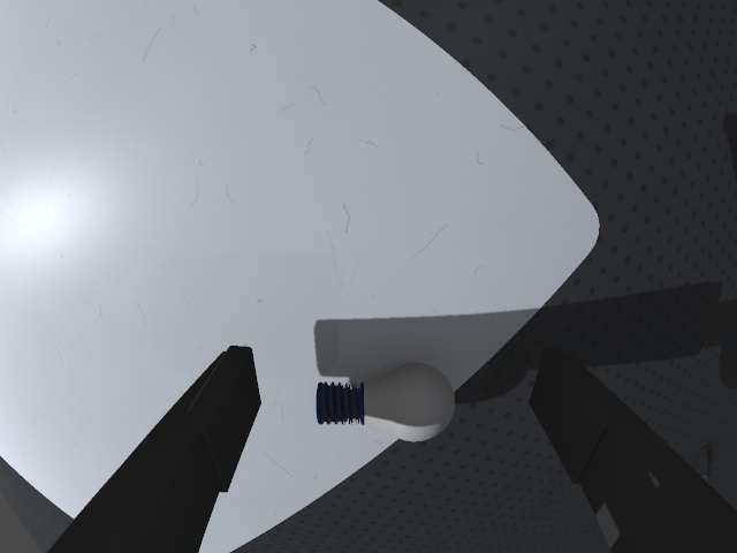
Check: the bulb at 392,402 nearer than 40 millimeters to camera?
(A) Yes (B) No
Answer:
(B)
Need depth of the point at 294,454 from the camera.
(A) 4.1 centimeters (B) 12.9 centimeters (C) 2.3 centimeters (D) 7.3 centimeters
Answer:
(B)
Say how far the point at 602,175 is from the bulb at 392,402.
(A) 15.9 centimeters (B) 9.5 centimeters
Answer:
(B)
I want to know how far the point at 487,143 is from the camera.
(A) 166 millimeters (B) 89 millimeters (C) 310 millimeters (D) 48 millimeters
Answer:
(B)
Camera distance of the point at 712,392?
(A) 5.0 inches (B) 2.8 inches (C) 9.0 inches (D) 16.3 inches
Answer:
(A)
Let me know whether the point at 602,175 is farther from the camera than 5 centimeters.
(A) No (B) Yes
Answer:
(B)
